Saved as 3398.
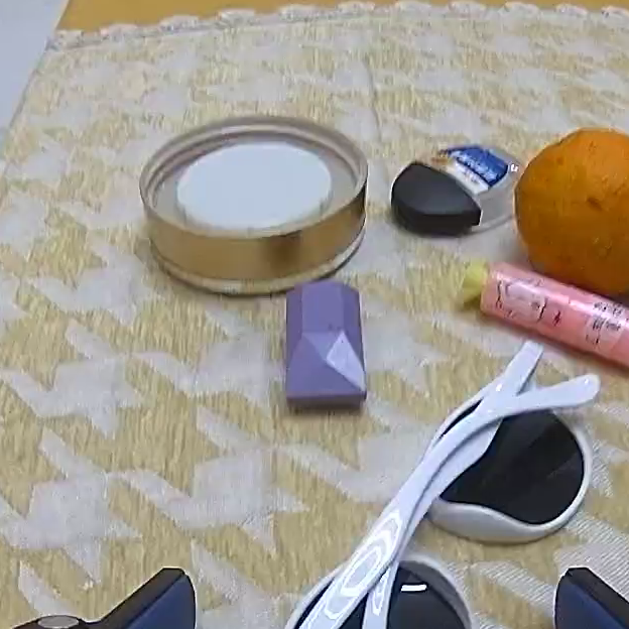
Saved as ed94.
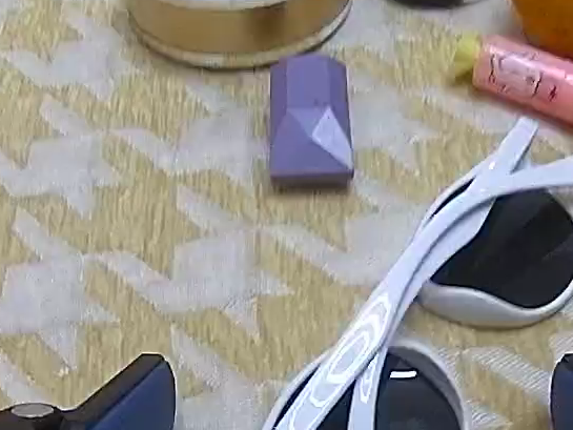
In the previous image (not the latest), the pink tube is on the right.
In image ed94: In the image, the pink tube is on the right.
